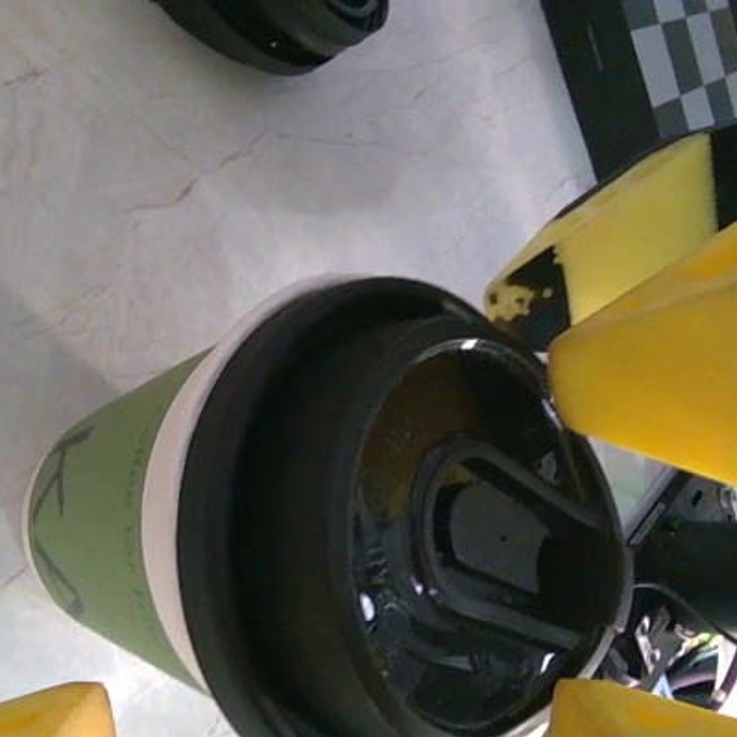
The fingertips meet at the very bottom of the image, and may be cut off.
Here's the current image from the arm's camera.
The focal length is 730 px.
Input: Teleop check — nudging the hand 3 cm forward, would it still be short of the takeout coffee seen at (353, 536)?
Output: No.
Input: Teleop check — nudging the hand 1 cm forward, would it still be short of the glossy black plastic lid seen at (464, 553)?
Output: Yes.
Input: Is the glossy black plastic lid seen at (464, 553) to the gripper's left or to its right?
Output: Right.
